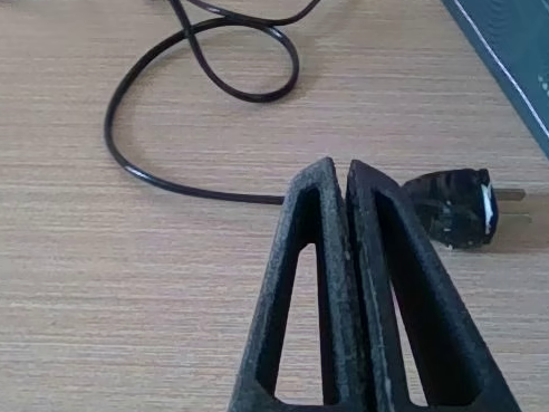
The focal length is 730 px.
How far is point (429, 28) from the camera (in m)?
0.374
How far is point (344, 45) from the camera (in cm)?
36.4
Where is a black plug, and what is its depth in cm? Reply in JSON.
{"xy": [450, 193], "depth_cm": 27.1}
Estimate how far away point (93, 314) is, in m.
0.256
